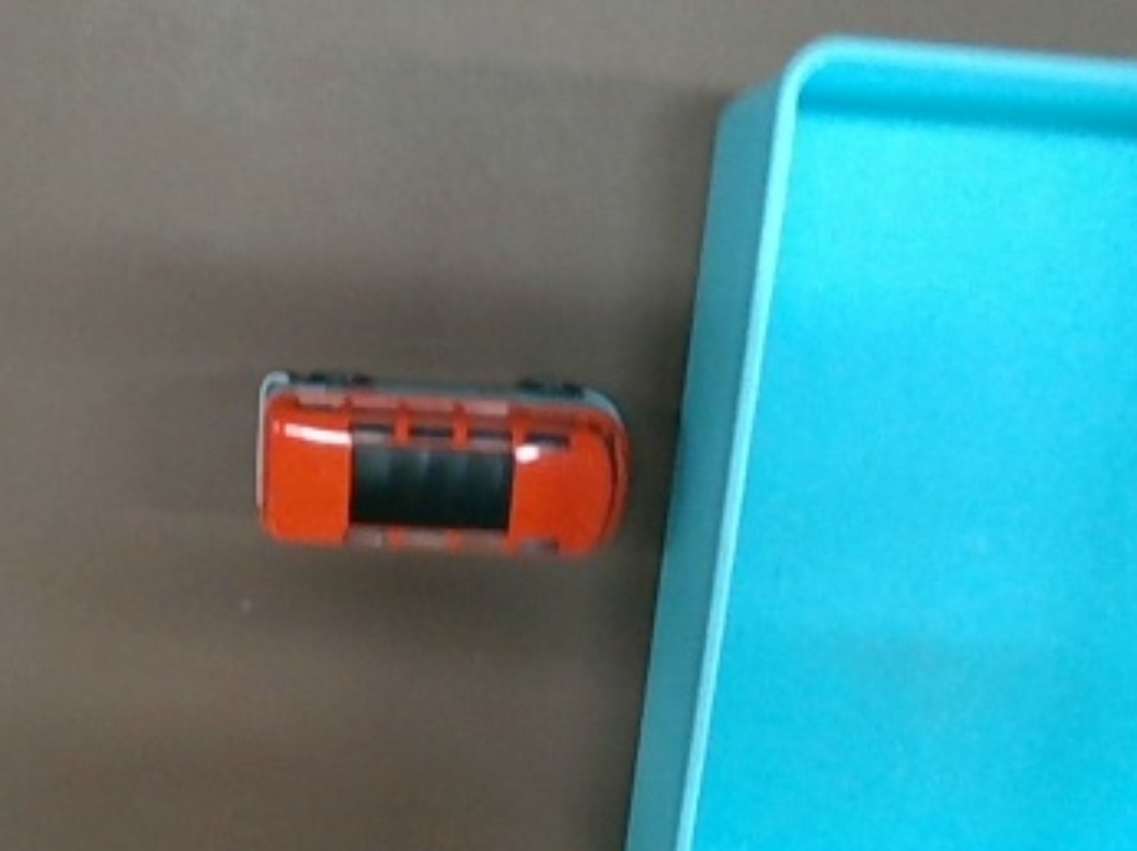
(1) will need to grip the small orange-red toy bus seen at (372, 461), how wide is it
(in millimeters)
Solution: 50
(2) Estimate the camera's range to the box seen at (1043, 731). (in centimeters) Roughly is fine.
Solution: 47
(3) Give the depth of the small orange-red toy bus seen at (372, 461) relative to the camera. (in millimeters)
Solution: 388
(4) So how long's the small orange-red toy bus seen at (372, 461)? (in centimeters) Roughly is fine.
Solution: 11
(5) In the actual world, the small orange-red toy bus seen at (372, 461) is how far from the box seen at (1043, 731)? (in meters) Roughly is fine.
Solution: 0.28
